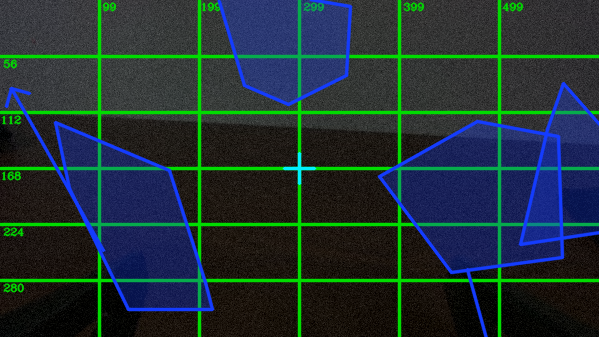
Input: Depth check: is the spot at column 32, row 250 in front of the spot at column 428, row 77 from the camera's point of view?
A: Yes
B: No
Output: A: Yes
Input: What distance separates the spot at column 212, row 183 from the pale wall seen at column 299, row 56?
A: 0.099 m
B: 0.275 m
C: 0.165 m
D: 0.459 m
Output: B: 0.275 m
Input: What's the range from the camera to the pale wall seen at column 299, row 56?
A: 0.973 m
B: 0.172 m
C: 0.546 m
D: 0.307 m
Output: C: 0.546 m
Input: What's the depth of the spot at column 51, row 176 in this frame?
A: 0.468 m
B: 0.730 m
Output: A: 0.468 m
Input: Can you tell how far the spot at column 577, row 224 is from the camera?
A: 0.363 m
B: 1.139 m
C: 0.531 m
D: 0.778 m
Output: A: 0.363 m
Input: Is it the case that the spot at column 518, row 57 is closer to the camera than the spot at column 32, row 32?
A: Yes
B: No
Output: A: Yes
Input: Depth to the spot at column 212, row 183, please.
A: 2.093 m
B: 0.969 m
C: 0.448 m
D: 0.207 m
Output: C: 0.448 m
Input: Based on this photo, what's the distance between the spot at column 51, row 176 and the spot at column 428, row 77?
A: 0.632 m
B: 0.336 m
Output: A: 0.632 m
